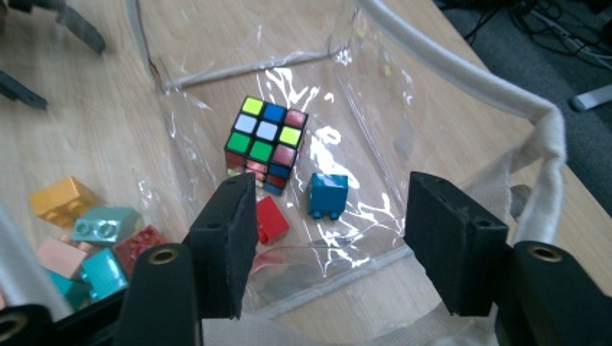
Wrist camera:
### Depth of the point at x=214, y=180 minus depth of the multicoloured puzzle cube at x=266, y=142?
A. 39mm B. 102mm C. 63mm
A. 39mm

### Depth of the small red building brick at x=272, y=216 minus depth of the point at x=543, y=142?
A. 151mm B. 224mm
A. 151mm

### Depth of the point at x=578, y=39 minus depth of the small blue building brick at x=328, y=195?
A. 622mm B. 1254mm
B. 1254mm

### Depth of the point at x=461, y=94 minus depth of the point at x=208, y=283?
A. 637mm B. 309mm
B. 309mm

